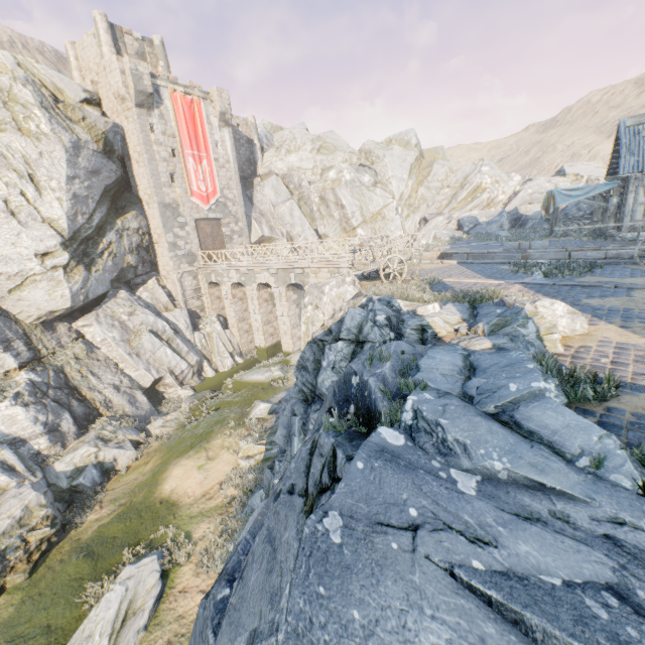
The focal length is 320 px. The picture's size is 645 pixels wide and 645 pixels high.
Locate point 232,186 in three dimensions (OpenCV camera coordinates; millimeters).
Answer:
(-8631, -12971, 30859)

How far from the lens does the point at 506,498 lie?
2742 millimetres

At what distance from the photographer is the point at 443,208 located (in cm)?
3541

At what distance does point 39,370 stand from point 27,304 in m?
4.30

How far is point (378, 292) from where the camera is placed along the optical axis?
1112 cm

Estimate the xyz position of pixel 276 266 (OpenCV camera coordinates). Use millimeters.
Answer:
(-3306, -4032, 23250)

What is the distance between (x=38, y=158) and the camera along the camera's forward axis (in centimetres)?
1930

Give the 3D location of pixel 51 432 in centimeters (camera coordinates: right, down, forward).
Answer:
(-1375, 561, 1639)

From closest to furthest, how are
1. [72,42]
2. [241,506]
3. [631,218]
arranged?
[241,506] < [631,218] < [72,42]

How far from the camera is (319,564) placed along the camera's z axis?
7.80ft

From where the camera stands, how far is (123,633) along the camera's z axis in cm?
904

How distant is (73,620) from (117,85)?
97.0 feet

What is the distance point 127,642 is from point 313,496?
9649 mm

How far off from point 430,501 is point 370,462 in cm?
71

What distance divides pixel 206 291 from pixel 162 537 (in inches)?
815

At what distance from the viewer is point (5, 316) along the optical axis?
18.5 m

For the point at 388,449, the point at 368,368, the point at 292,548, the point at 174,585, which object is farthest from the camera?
the point at 174,585

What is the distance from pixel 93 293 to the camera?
21.4m

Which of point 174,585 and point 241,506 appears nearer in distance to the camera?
point 174,585

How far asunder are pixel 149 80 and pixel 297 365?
25.8 metres

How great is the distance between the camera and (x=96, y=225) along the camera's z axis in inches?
860

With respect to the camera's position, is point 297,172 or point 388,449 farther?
point 297,172

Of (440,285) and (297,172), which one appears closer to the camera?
(440,285)
